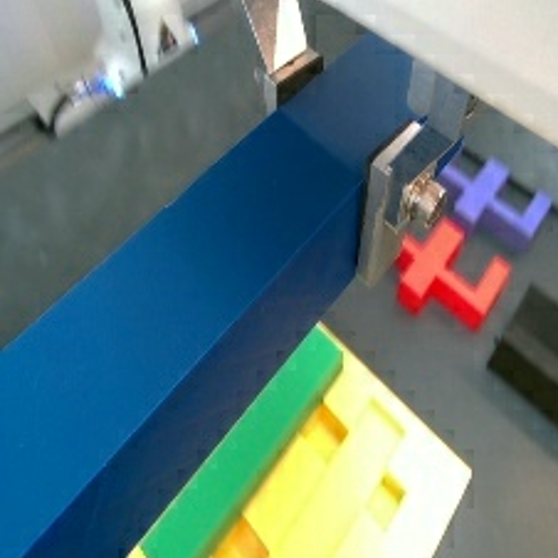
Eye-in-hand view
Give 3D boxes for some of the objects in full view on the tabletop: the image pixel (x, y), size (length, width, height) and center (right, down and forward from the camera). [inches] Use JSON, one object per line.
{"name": "red plastic puzzle piece", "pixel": [425, 265], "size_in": [4.5, 4.1, 1.2], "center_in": [8.0, 0.2, 18.0]}

